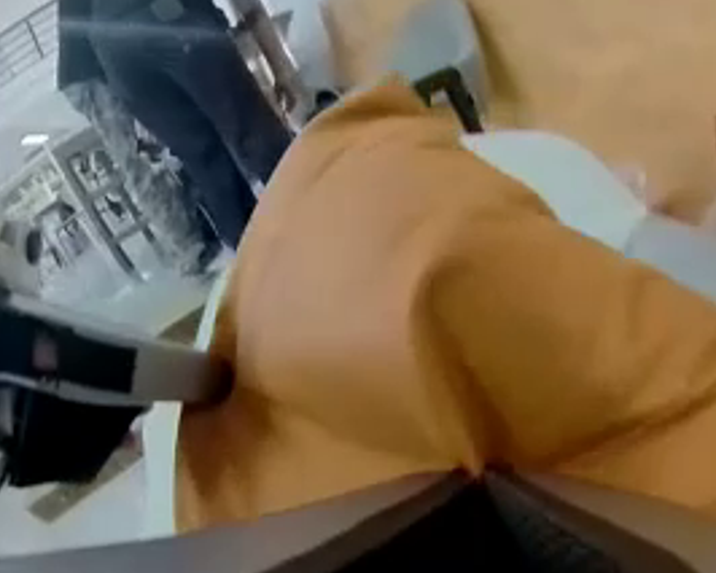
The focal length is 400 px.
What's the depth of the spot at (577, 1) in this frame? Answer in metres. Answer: 0.567 m
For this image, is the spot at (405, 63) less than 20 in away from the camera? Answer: no
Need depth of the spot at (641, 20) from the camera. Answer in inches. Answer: 18.7 in
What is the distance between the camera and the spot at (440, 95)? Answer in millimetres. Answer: 708 mm
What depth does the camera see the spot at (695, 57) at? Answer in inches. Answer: 16.8 in
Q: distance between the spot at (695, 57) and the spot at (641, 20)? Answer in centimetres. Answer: 11.5 cm
